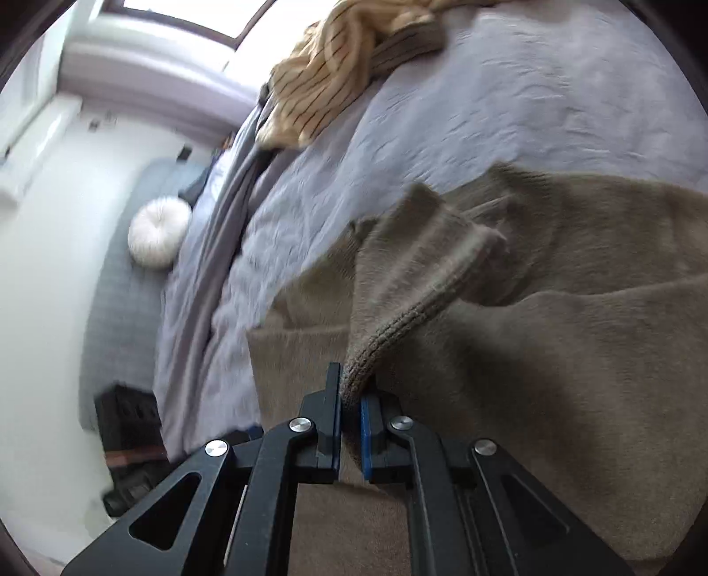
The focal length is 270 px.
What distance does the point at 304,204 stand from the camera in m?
0.358

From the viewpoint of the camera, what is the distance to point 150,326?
1012 mm

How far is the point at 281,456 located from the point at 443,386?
0.089 m

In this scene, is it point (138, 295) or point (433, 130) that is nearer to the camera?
point (433, 130)

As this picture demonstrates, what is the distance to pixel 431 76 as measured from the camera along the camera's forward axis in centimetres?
20.9

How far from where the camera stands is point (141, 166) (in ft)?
4.490

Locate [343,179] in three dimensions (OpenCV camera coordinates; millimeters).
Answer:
(-5, -134, 276)

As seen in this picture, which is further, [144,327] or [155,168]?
[155,168]

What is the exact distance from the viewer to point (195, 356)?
586 mm

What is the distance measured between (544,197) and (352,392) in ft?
0.480

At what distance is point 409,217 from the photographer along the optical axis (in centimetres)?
12.6

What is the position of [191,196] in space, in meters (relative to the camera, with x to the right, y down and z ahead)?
(-0.915, -0.620, 1.317)

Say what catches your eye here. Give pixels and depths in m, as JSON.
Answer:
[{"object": "ribbed sleeve cuff", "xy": [398, 324], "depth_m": 0.093}]

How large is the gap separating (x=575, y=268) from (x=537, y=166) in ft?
0.224

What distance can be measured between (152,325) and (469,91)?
135.7 cm

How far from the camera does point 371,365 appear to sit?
9.5 centimetres

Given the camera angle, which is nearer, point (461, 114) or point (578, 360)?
point (578, 360)

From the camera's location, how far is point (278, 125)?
37.7 centimetres
